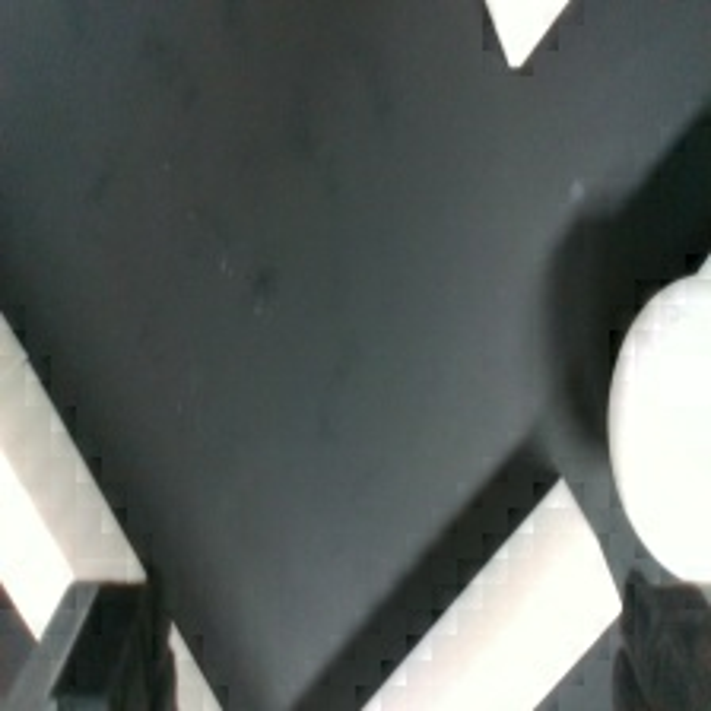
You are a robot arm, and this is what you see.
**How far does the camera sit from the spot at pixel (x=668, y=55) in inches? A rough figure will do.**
approx. 7 inches

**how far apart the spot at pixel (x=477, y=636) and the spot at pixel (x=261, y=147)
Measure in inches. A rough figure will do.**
approx. 5 inches

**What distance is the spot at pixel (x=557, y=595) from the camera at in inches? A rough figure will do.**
approx. 7 inches

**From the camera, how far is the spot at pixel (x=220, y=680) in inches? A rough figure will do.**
approx. 9 inches

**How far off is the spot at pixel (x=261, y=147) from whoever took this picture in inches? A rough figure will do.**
approx. 7 inches

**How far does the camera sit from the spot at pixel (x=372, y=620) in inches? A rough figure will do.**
approx. 8 inches

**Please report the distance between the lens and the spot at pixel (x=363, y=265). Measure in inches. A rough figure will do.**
approx. 8 inches

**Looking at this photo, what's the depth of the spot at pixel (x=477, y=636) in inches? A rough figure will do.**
approx. 8 inches

